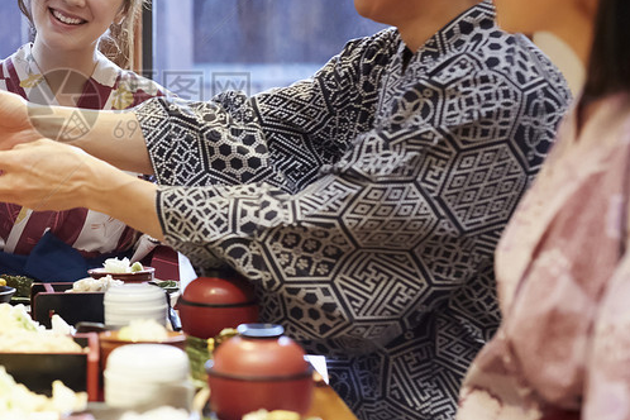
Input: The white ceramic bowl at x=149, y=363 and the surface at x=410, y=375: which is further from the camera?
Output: The surface at x=410, y=375
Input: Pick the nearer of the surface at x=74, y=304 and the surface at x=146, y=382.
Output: The surface at x=146, y=382
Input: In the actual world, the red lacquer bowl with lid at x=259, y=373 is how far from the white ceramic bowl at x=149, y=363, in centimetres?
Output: About 11 centimeters
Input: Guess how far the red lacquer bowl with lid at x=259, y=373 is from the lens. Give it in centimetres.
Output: About 166 centimeters
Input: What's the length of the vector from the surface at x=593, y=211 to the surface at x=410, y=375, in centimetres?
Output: About 53 centimeters
